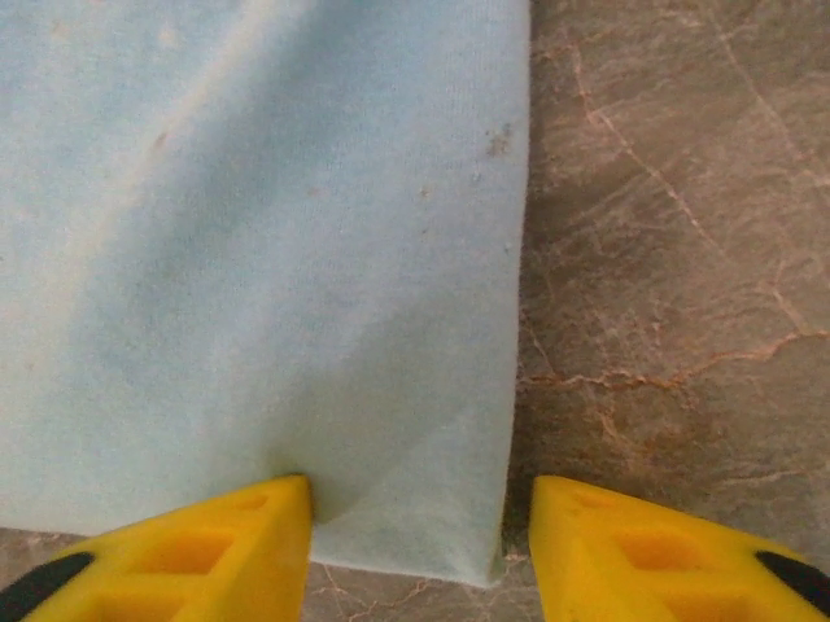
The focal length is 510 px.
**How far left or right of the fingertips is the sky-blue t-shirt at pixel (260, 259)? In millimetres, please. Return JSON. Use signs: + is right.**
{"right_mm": -31}

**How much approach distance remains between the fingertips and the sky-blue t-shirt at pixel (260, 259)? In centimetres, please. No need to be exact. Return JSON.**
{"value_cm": 2}

